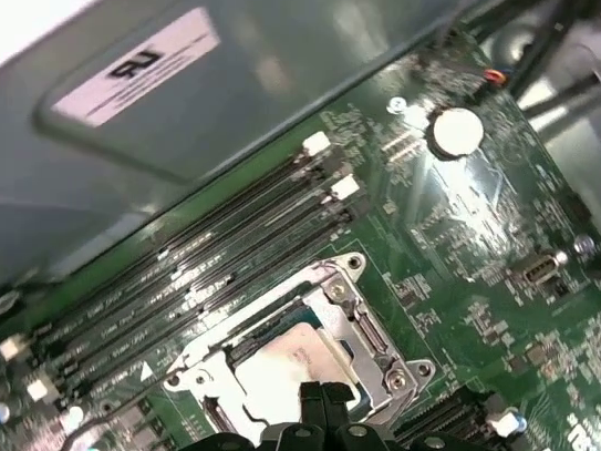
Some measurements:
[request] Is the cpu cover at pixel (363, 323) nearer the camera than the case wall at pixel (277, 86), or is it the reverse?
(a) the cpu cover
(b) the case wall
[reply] (b)
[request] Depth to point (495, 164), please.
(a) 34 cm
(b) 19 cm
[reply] (b)
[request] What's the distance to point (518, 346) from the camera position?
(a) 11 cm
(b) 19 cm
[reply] (b)
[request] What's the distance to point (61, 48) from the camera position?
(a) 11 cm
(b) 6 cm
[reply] (b)
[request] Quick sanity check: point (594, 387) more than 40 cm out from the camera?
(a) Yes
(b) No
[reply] (b)
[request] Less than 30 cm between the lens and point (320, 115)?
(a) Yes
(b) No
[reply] (a)
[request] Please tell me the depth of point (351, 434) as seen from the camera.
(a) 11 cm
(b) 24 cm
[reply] (a)
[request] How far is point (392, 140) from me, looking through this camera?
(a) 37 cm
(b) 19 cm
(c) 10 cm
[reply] (b)
